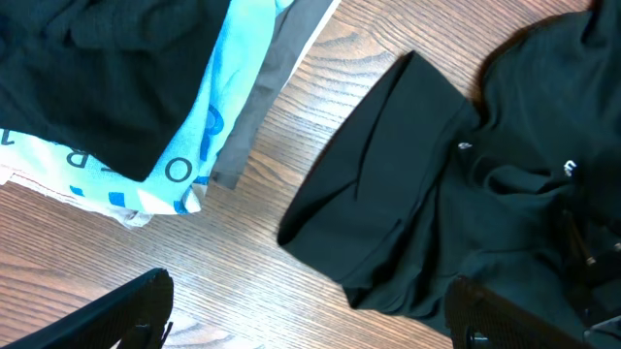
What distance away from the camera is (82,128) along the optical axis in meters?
0.14

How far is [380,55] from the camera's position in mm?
258

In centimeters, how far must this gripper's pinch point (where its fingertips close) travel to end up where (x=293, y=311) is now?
21.4

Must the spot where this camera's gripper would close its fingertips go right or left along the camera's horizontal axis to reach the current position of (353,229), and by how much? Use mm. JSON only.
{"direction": "right", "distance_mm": 37}

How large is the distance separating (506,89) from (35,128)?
1.077 ft

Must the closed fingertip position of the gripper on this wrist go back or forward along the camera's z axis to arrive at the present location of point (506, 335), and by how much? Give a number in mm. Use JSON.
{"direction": "back", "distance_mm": 28}

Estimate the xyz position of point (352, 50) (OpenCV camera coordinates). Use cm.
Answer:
(3.3, -10.1, 25.4)

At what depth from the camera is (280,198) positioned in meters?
0.27

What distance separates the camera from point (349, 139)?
0.27 metres

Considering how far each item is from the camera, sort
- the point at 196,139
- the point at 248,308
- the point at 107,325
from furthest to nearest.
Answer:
the point at 248,308
the point at 196,139
the point at 107,325

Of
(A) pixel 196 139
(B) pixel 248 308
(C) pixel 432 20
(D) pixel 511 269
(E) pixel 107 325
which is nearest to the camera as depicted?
(E) pixel 107 325

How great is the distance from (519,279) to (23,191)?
1.462 feet

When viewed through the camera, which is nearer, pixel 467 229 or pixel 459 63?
pixel 459 63

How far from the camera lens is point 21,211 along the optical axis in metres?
0.24

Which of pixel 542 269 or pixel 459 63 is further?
pixel 542 269

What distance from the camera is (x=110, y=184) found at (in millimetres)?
171

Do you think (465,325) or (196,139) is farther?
(196,139)

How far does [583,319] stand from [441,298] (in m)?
0.10

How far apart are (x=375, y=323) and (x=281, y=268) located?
4.26 inches

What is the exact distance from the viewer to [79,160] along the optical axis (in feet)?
0.54

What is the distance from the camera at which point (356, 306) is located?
0.29m

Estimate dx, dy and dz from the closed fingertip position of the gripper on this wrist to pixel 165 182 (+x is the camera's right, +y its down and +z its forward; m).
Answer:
(-0.079, -0.030, 0.077)

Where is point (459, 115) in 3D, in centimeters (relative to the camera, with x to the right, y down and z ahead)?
(12.8, -5.2, 27.2)

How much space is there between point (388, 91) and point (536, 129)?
0.14 m

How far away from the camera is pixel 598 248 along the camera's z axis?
0.25m

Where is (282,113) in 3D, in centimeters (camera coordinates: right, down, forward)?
(-2.4, -5.0, 25.6)

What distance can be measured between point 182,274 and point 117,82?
179mm
